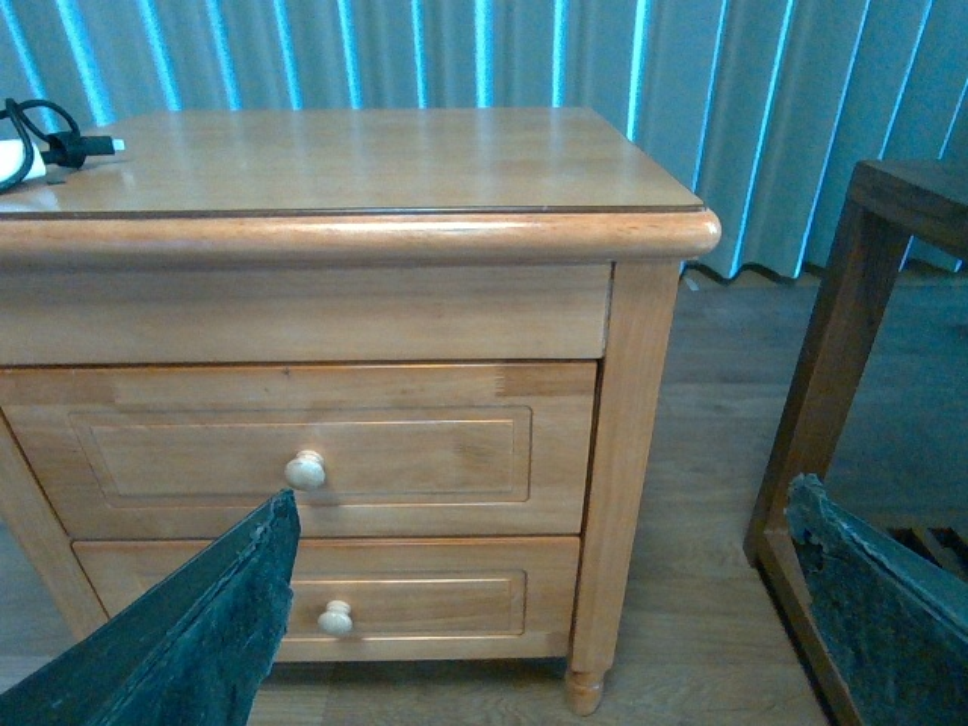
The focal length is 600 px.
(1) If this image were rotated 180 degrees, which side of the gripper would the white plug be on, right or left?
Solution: right
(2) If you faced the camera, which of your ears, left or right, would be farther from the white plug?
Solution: left
